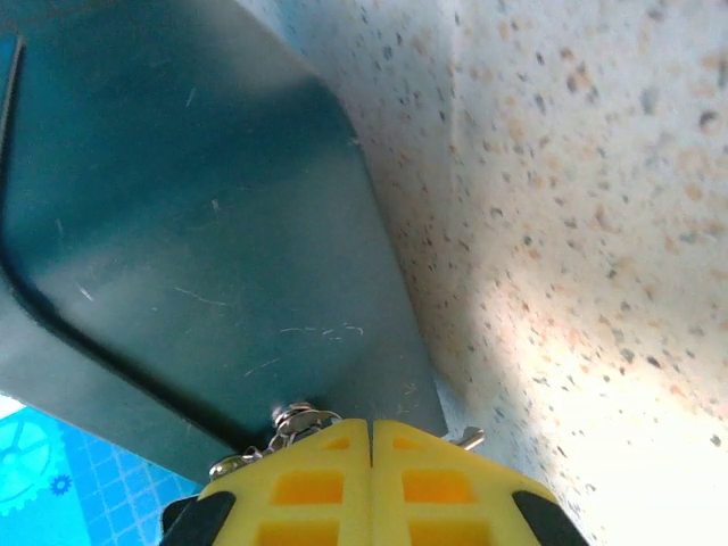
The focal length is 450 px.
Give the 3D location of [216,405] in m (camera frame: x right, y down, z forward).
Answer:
(-0.035, 0.030, 0.103)

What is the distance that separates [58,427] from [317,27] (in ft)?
2.704

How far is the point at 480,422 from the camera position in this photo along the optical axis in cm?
18.2

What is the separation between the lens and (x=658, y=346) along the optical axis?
0.083m

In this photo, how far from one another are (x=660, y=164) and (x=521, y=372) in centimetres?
8.1

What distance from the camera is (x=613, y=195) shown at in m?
0.076

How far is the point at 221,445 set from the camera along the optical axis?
11.0 cm

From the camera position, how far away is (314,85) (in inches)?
3.07

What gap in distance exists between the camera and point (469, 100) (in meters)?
0.098

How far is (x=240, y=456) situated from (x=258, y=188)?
3.13 inches

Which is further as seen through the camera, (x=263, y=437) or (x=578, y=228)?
(x=263, y=437)

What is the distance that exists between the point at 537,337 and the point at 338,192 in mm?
70

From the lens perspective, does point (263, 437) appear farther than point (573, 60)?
Yes

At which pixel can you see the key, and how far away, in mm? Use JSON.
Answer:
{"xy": [291, 420], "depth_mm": 115}

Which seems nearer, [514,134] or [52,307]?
[52,307]

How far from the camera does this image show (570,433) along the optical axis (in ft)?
0.407

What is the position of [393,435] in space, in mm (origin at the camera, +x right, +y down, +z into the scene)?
(5, 29, 82)

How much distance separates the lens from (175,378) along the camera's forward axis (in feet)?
0.298

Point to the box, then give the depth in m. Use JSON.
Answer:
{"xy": [170, 228], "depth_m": 0.069}
